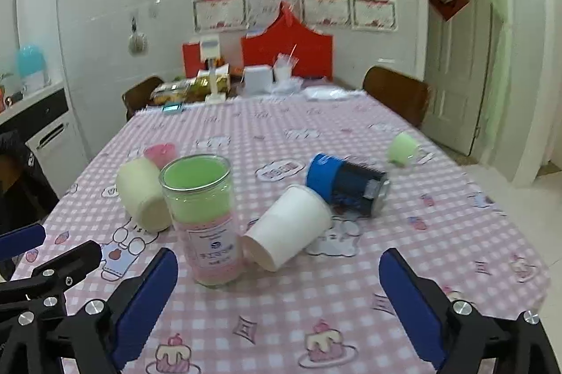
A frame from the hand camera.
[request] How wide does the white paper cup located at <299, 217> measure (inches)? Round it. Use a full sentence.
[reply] The white paper cup located at <299, 217> is approximately 2 inches in width.
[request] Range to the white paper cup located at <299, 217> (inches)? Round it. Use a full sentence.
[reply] The camera sees the white paper cup located at <299, 217> at a depth of 12 inches.
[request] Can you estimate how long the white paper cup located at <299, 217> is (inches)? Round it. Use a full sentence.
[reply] Judging from the image, the white paper cup located at <299, 217> is about 4 inches long.
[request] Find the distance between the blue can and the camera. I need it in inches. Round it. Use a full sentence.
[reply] The blue can has a depth from the camera of 14 inches.
